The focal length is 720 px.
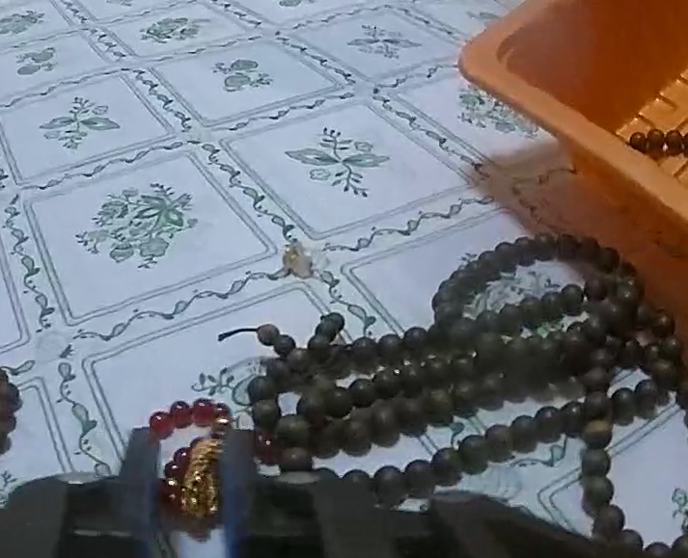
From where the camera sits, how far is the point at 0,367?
0.189 m

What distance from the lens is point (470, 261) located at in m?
0.228

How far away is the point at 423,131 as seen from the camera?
30.4 cm

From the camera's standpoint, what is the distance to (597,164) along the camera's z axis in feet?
0.678

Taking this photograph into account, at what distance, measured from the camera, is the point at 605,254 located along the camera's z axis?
0.231 meters

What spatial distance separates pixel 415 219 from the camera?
253 mm

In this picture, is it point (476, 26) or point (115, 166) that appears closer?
point (115, 166)

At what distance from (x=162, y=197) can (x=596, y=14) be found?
0.186m

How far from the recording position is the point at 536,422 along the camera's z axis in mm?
181

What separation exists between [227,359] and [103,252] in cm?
7.0

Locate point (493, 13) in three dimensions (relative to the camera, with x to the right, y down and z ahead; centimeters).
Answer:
(10.0, -16.6, 43.0)

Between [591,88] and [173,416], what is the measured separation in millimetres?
203

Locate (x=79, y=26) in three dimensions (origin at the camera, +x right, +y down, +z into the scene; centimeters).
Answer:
(-16.5, -16.4, 42.0)

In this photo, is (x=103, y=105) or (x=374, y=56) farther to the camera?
(x=374, y=56)

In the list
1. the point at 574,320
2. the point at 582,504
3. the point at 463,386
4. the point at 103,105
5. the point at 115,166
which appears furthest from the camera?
the point at 103,105

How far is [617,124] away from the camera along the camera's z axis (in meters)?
0.281

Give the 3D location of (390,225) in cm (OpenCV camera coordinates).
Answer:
(1.6, -1.8, 25.0)

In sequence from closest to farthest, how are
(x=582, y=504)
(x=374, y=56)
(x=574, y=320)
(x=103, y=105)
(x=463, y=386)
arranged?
(x=582, y=504) → (x=463, y=386) → (x=574, y=320) → (x=103, y=105) → (x=374, y=56)

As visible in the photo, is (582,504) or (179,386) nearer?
(582,504)

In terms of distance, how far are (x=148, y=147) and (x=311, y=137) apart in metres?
0.069

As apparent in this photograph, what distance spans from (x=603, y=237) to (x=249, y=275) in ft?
0.413

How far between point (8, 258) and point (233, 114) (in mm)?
126

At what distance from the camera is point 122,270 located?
23.0 cm
